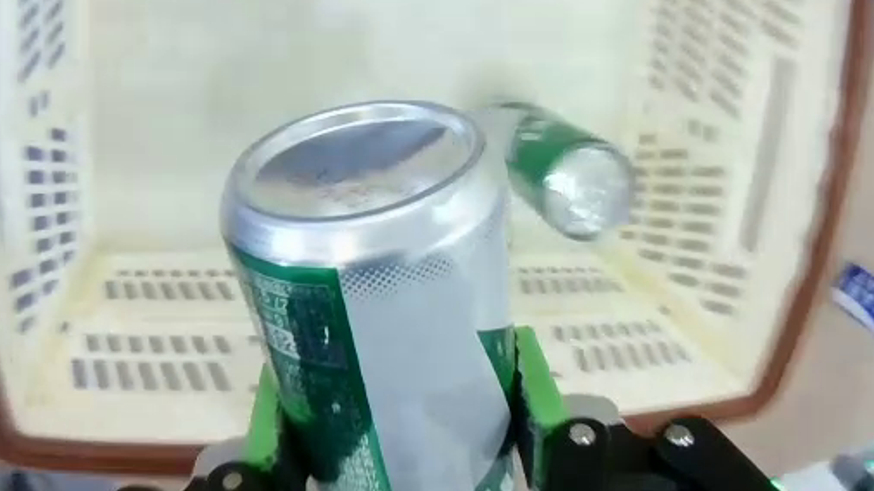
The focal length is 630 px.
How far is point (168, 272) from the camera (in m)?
0.378
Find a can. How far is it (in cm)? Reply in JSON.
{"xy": [363, 218], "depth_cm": 9.6}
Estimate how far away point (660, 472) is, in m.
0.097
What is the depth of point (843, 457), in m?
0.669
